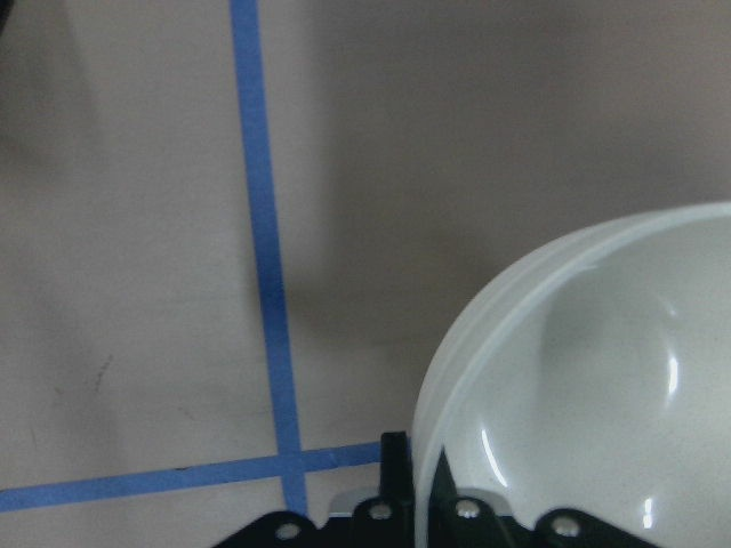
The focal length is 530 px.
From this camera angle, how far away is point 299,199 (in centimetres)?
20.6

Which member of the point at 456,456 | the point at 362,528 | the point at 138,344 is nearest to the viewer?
the point at 362,528

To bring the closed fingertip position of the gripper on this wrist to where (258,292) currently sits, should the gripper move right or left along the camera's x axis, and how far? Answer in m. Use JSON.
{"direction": "left", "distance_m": 0.056}

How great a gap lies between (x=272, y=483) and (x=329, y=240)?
0.107m

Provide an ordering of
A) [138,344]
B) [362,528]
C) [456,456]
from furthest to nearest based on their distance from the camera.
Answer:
[138,344] > [456,456] > [362,528]

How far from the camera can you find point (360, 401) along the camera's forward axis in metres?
0.224

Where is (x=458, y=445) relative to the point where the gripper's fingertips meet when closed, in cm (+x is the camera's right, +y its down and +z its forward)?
(1.9, 0.2, 2.6)

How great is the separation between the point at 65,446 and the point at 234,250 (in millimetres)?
105

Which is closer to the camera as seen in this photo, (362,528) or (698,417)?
(362,528)

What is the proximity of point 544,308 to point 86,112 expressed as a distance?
7.07 inches

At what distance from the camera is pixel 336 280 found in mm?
213

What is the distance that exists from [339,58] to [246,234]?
7.5 centimetres

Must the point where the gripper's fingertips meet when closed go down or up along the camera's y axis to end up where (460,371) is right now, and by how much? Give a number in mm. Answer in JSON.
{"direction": "up", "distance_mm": 33}

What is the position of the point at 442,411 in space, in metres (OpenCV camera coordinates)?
(0.019, 0.035, 0.136)

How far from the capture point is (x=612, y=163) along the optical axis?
0.719ft

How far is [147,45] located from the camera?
190 millimetres

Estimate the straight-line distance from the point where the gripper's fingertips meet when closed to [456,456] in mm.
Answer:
31

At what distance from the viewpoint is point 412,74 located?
0.665 ft

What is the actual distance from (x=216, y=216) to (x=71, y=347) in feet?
0.251

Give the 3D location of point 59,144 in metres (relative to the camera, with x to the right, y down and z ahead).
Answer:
(-0.112, -0.048, 0.192)

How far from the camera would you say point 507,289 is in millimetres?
147

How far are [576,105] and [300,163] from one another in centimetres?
11.3

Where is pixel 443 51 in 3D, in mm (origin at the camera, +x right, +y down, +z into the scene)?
(29, -86, 202)

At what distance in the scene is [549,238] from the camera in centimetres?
22.2

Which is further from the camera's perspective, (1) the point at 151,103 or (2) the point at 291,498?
(2) the point at 291,498

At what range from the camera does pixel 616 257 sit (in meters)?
0.184
